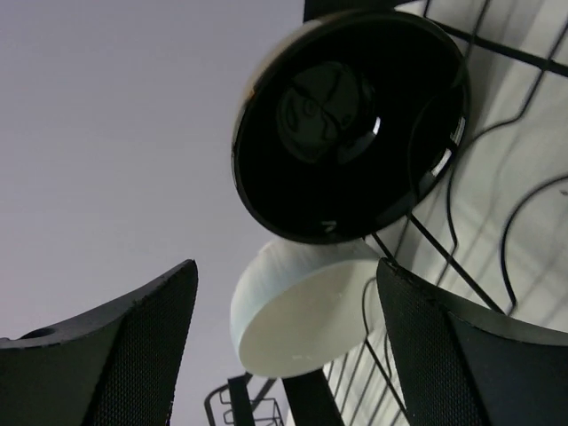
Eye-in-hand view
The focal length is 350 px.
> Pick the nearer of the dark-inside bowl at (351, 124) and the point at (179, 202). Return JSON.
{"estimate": "dark-inside bowl at (351, 124)"}
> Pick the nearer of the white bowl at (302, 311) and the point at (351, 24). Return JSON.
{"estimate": "point at (351, 24)"}
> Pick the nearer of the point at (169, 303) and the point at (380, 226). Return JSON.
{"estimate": "point at (169, 303)"}
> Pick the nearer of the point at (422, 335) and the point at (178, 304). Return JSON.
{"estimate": "point at (422, 335)"}
